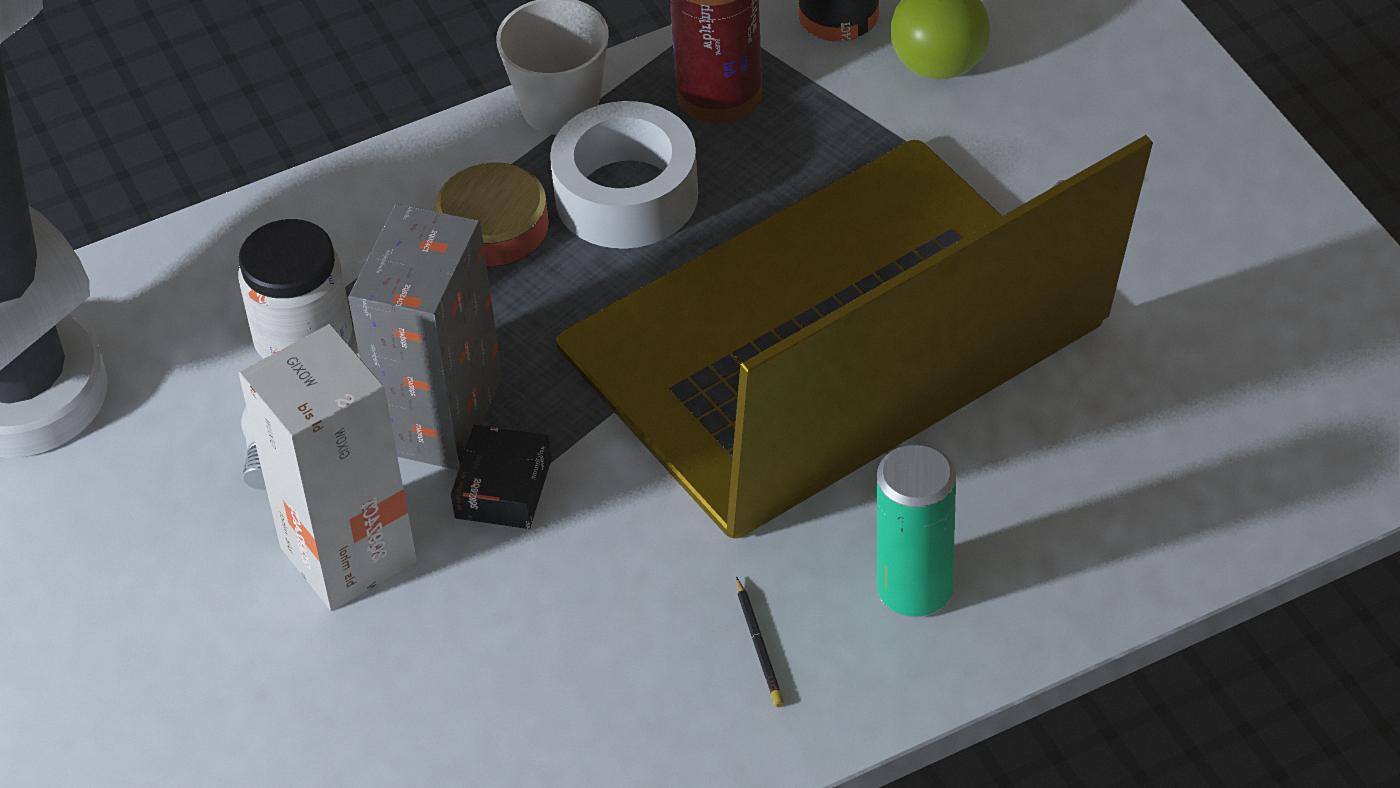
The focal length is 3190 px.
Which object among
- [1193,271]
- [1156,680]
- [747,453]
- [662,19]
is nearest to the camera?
[747,453]

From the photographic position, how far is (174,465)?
234.0cm

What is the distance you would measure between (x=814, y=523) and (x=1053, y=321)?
0.233 meters

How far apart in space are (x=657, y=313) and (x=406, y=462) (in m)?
0.223

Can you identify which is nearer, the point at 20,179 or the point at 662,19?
the point at 20,179

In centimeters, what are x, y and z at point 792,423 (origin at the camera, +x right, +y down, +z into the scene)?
(6.3, 2.0, 218.5)

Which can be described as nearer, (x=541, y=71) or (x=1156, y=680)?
(x=541, y=71)

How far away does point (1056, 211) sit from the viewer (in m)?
2.192

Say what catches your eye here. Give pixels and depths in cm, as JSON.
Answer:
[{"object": "box", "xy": [501, 476], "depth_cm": 228.1}, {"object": "jar", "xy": [291, 284], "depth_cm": 232.0}]

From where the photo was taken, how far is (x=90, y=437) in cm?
236.1

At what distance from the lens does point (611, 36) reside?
357.0 centimetres

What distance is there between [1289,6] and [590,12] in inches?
50.38

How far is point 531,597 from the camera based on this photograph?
7.377 ft

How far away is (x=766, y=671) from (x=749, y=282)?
35.4cm

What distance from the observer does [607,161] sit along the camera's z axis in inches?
98.99

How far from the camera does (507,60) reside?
248.5 cm

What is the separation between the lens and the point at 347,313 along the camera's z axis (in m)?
2.388

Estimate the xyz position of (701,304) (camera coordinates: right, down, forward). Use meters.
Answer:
(0.001, -0.067, 2.402)
